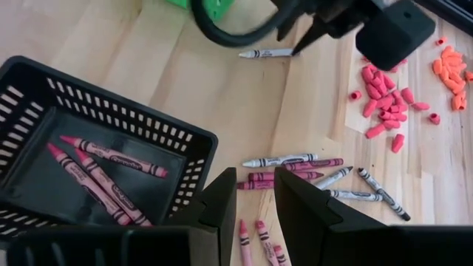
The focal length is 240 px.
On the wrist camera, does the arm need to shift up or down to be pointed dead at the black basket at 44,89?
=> up
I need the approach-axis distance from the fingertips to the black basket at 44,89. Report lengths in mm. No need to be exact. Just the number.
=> 88
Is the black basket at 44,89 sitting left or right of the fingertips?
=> left
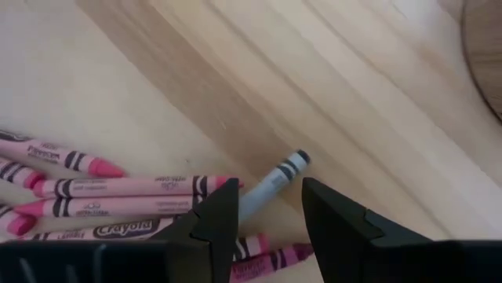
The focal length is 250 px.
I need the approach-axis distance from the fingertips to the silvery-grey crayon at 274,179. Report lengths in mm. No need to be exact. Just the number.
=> 11
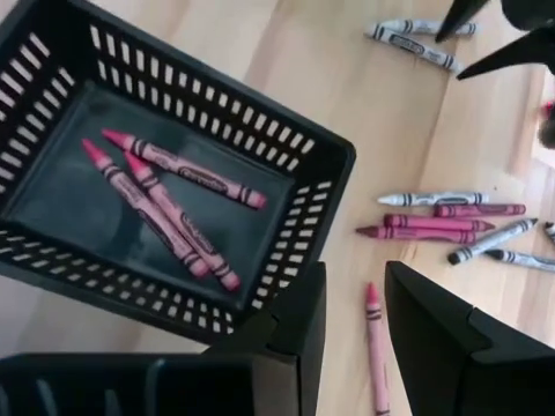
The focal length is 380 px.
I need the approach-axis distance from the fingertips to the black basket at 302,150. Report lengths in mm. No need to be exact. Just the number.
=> 106
